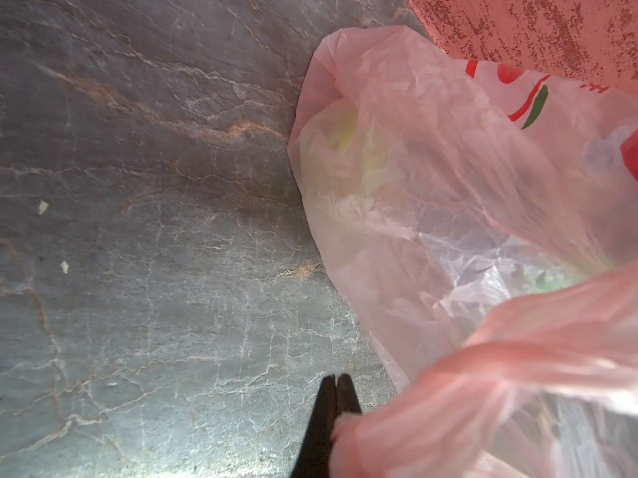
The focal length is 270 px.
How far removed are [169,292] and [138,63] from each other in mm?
132

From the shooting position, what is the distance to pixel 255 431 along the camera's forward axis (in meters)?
0.20

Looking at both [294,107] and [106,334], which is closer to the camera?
[106,334]

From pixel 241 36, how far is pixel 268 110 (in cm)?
5.3

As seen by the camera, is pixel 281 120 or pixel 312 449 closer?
pixel 312 449

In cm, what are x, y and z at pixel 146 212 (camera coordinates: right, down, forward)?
(-10.2, -1.5, 16.8)

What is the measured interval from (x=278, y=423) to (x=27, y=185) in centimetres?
20.4

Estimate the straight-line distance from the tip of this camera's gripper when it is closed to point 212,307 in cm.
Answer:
12.0

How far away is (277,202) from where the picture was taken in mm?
217

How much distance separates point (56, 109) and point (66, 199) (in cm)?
4.4

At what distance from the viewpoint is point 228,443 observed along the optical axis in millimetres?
187

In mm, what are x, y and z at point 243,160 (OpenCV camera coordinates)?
(-55, -54, 204)

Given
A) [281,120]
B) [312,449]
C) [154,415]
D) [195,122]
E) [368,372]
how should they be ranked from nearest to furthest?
[312,449], [154,415], [195,122], [281,120], [368,372]

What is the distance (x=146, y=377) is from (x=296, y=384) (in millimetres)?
104

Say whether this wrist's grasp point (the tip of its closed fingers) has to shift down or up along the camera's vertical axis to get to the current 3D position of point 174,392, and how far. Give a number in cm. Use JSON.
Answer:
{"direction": "down", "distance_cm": 3.7}

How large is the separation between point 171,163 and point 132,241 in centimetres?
5.0

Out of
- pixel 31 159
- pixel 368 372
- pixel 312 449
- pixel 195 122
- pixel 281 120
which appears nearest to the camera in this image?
pixel 312 449

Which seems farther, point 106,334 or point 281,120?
point 281,120

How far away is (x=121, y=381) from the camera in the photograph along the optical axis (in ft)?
0.52

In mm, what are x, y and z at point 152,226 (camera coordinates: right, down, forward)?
(-100, -7, 170)

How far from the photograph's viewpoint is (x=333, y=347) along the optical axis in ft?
0.79

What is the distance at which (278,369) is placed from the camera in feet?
0.69

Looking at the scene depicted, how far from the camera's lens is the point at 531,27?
34.0cm

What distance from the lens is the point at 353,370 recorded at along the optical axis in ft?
0.83

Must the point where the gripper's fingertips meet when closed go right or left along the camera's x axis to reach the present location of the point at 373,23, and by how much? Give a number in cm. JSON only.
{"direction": "right", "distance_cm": 5.7}

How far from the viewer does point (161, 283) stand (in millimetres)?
171

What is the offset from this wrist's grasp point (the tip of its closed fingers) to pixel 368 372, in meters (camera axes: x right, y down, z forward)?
(0.044, 0.072, 0.169)
